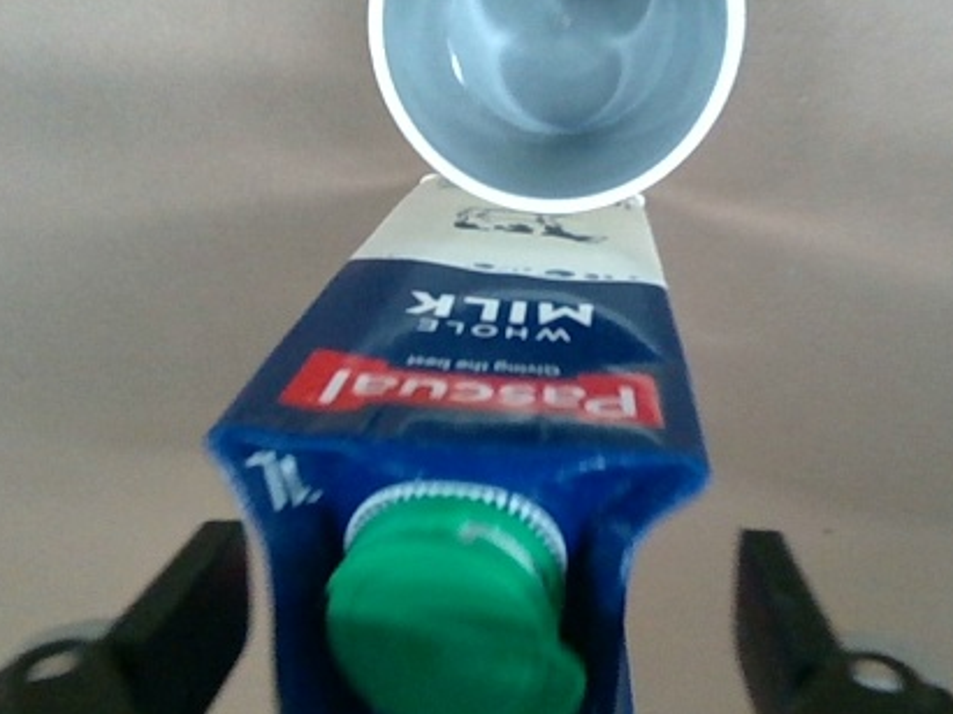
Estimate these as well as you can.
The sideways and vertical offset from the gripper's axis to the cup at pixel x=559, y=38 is 1.3 centimeters right and 11.5 centimeters up.
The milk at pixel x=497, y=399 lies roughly 5.5 centimeters from the fingertips.
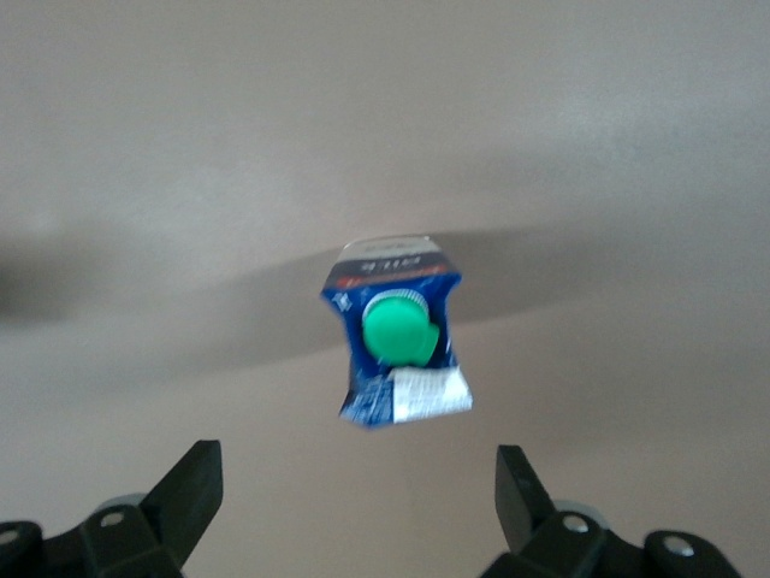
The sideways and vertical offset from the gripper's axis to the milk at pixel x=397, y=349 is 1.4 centimeters right and 3.2 centimeters up.
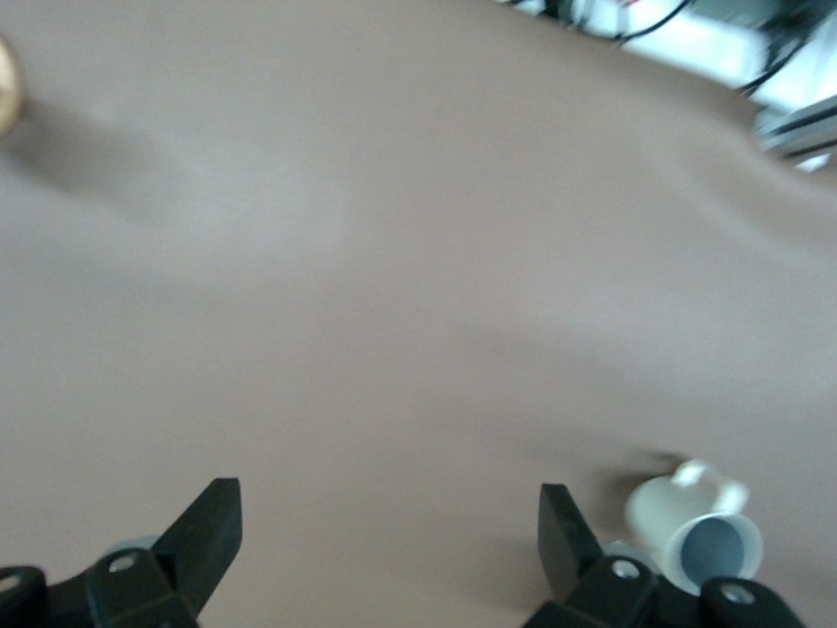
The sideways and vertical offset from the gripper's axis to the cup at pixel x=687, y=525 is 26.0 centimeters right and 15.9 centimeters down.
